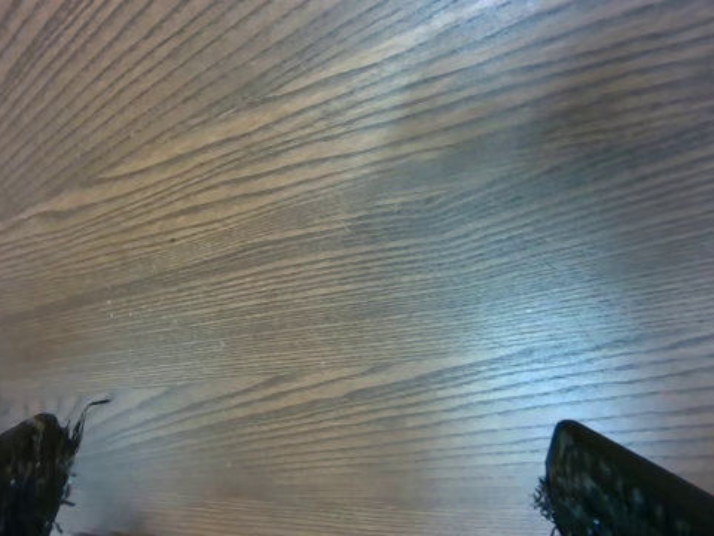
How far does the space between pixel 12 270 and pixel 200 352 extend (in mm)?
181

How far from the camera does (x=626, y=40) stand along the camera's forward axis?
18.5 centimetres

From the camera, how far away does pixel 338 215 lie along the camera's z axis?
25.4 centimetres

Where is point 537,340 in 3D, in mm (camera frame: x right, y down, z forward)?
(90, 36, 251)

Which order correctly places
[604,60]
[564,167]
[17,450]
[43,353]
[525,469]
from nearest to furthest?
[17,450] → [604,60] → [564,167] → [525,469] → [43,353]

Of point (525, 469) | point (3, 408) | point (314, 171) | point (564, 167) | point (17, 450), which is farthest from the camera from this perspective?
point (3, 408)

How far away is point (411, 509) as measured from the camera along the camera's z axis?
13.38 inches

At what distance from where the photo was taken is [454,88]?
0.21 metres

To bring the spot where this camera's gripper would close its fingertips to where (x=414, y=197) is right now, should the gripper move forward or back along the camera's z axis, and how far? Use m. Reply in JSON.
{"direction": "forward", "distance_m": 0.142}

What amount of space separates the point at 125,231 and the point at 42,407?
10.54 inches

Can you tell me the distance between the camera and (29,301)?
14.95 inches

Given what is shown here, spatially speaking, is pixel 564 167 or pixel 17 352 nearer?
pixel 564 167

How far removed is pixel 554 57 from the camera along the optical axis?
19.4cm

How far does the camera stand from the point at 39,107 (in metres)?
0.28

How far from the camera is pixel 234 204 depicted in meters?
0.27

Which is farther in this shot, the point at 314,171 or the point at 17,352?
the point at 17,352

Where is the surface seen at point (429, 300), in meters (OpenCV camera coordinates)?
(0.038, 0.017, 0.260)

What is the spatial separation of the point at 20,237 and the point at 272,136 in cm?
24.2

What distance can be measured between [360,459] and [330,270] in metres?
0.14

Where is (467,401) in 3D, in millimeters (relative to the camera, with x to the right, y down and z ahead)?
(63, 76, 282)

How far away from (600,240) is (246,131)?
17.7cm

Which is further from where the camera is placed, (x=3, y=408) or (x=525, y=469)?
(x=3, y=408)

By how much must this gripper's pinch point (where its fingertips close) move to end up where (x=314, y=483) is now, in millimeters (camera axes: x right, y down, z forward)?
(-24, 127, 267)

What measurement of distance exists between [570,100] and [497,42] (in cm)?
3.7

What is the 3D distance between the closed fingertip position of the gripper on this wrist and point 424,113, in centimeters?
16.5

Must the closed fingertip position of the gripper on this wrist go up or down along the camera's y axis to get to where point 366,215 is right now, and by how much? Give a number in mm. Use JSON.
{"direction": "up", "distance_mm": 61}

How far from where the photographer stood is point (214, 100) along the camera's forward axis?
24.6 centimetres
